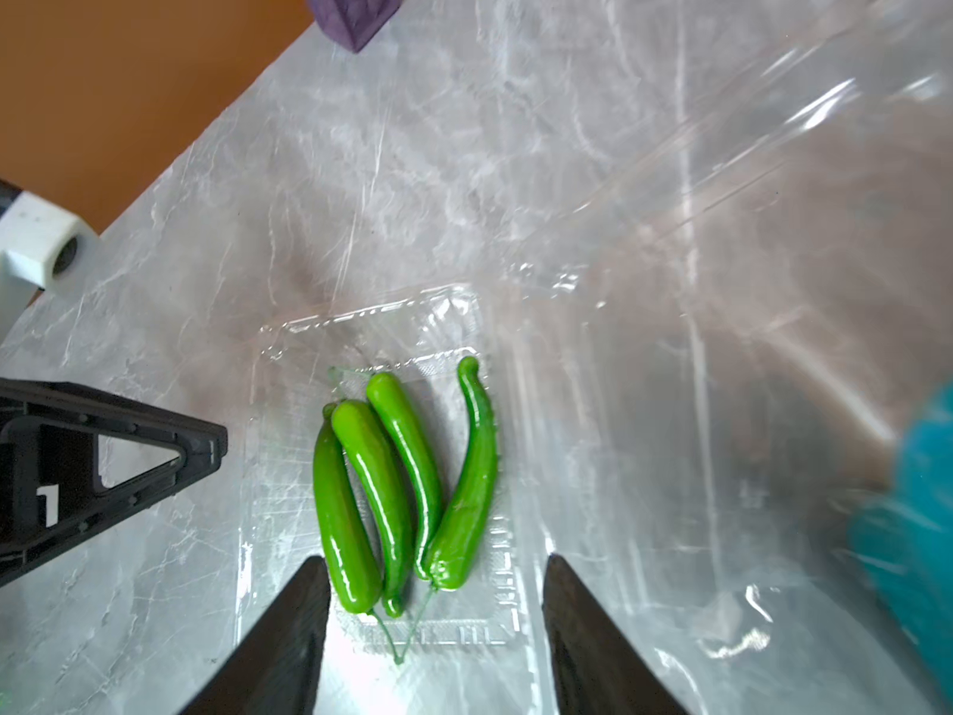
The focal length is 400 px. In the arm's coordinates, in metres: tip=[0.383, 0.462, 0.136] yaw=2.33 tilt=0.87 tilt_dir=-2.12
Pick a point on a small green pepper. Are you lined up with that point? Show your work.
Small green pepper: pixel (451, 552)
Spot straight below the gripper: (503, 546)
Error right in the image ≈ -0.022 m
Error up in the image ≈ -0.001 m
Image right, in the arm's axes = (cos(yaw), sin(yaw)) = (cos(2.33), sin(2.33)) = (-0.688, 0.725)
Image up, in the arm's axes = (-sin(yaw), cos(yaw)) = (-0.725, -0.688)
Move = error right × image right + error up × image up = -0.022 × (-0.688, 0.725) + (-0.001) × (-0.725, -0.688) = (0.016, -0.015) m
Target = tip + move = (0.383, 0.462) + (0.016, -0.015) = (0.399, 0.447) m
Distance to move = √(0.016² + (-0.015)²) = 0.022 m
Lined up (within 0.02 m)? 0.022 ≥ 0.02, so no
